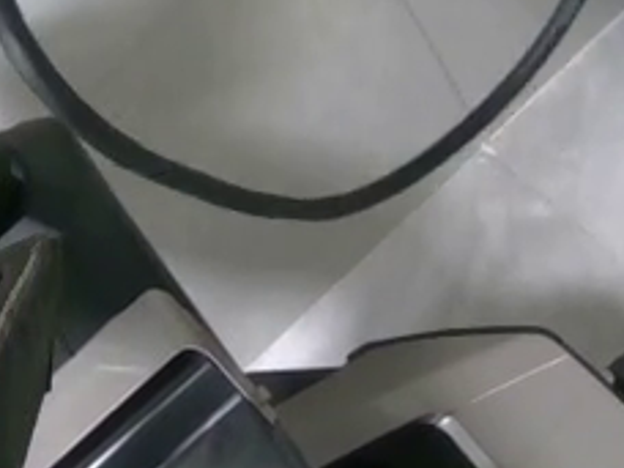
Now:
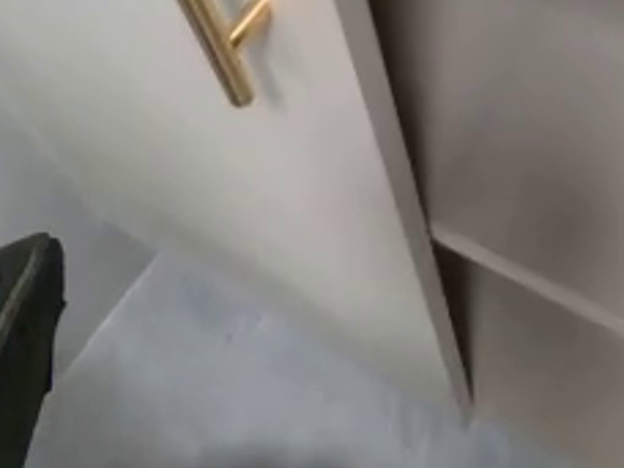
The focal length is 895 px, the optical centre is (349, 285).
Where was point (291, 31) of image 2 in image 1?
out of view
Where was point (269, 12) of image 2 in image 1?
out of view
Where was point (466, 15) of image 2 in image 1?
out of view
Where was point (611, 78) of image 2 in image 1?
out of view
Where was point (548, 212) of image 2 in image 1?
out of view
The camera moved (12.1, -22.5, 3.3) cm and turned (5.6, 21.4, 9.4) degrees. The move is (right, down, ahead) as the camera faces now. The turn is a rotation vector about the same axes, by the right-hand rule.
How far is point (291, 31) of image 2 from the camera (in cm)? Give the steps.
In image 1: out of view, so can't triangulate
Estimated depth ≈ 31.5 cm
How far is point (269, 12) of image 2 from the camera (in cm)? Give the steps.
In image 1: out of view, so can't triangulate
Estimated depth ≈ 31.1 cm
